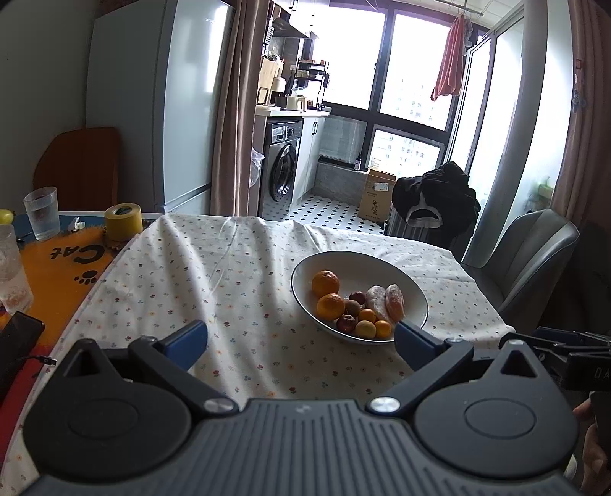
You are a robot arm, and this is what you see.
Of the orange mat at (57, 263) and the spot at (230, 159), the one farther from the camera is the spot at (230, 159).
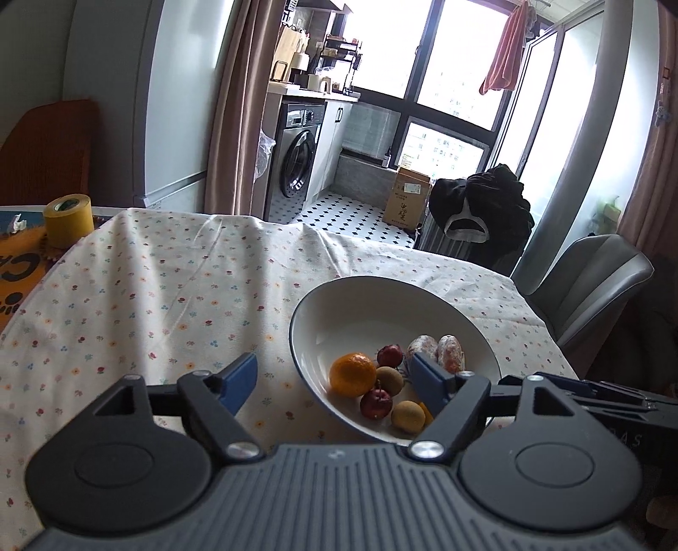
Of the spot at (311, 410) and the spot at (473, 115), the one farther from the camera is the spot at (473, 115).
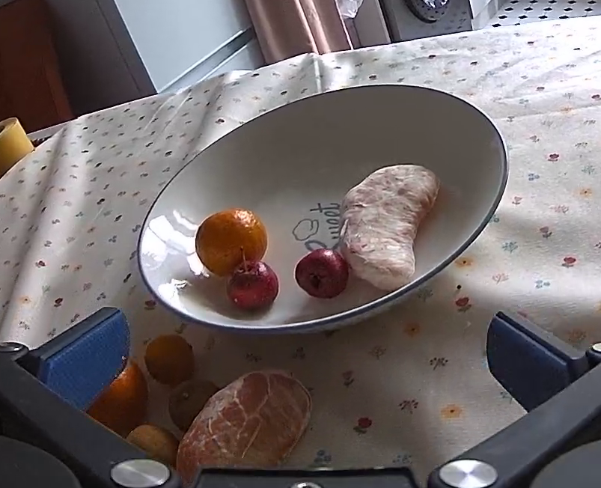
Of the spot at (251, 363) and the spot at (392, 408), the one farther from the camera is the spot at (251, 363).
